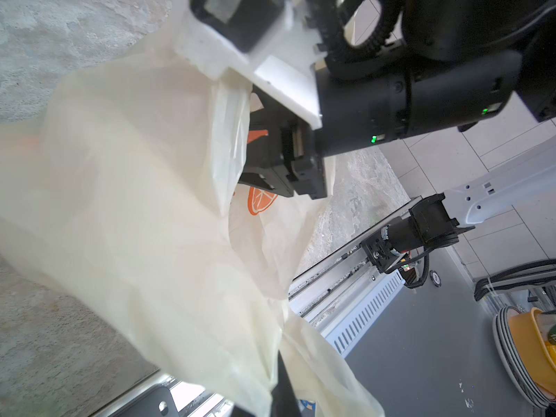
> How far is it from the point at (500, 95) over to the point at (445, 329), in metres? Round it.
Estimated: 0.58 metres.
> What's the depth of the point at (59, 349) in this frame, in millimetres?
Maybe 189 millimetres.
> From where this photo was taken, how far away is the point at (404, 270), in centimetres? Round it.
It's 55 centimetres away.
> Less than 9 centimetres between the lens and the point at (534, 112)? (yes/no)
No.
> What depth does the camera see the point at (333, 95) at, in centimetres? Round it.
Its depth is about 14 centimetres.
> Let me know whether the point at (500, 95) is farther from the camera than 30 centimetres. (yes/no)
No.
